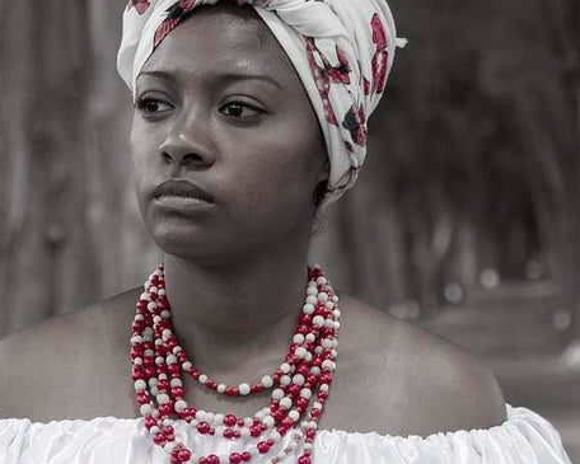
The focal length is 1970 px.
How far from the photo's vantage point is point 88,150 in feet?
41.3

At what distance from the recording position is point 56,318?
256 cm

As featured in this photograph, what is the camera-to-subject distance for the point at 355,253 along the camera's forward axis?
95.7 feet

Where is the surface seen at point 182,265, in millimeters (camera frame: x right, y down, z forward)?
(-136, 42, 2493)

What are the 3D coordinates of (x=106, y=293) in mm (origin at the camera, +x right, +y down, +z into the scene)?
(-1200, 398, 12841)

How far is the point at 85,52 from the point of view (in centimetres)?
1237

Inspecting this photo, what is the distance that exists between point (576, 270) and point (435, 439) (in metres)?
28.1

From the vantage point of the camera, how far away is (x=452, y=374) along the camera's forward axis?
8.04ft

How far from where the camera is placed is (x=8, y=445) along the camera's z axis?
2403 mm

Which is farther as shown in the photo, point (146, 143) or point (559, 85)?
point (559, 85)

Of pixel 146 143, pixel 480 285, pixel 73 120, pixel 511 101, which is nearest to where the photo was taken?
pixel 146 143

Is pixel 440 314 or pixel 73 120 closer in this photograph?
pixel 73 120

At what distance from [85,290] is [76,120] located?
1148mm

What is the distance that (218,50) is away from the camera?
7.79ft

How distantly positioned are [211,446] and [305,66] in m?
0.48

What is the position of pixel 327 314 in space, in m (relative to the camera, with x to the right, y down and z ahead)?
(0.05, 0.11, 2.51)

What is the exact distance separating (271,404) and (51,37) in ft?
30.9

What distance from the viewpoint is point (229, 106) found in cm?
237

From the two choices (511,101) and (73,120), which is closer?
(73,120)

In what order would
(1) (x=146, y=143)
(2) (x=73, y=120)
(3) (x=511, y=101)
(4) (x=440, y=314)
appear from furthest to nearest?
(4) (x=440, y=314) > (3) (x=511, y=101) > (2) (x=73, y=120) > (1) (x=146, y=143)

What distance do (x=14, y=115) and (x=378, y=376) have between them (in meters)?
9.28

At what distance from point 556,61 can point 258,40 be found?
23250mm

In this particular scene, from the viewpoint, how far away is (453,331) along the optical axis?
36.0m
